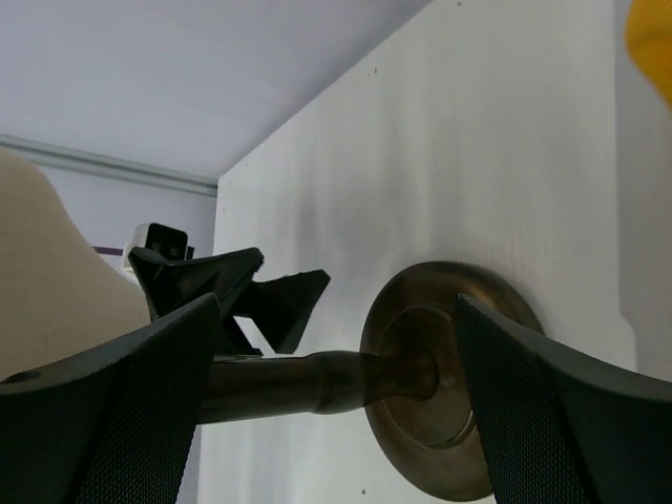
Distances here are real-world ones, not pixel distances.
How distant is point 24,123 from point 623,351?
73.3 cm
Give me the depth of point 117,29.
39.9 cm
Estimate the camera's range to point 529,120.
26.8 cm
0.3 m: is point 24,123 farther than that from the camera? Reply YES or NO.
YES
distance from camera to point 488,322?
11.6 cm
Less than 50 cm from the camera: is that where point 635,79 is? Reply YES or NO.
YES
